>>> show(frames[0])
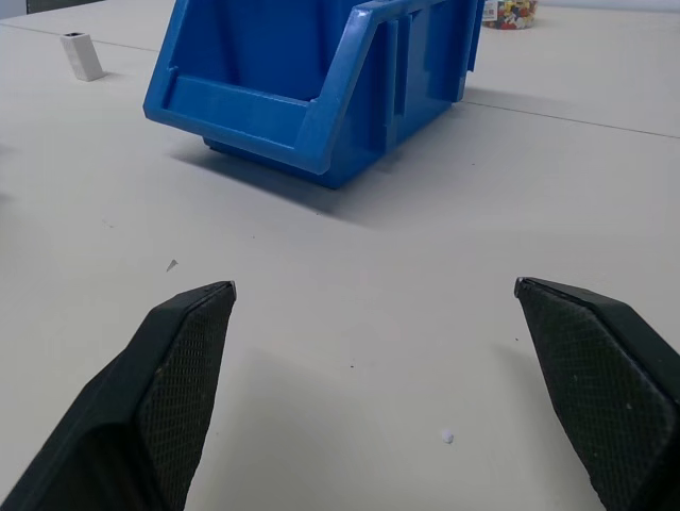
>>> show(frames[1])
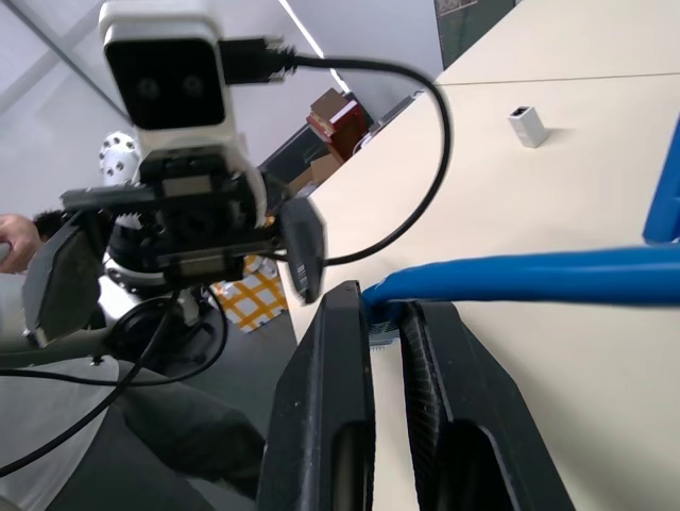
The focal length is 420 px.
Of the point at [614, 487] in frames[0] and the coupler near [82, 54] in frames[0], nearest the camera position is the point at [614, 487] in frames[0].
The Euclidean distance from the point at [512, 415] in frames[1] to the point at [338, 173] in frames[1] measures 644 millimeters.
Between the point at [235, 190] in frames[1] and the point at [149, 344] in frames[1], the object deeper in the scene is the point at [149, 344] in frames[1].
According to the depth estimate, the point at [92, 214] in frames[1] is 160 millimeters from the camera.
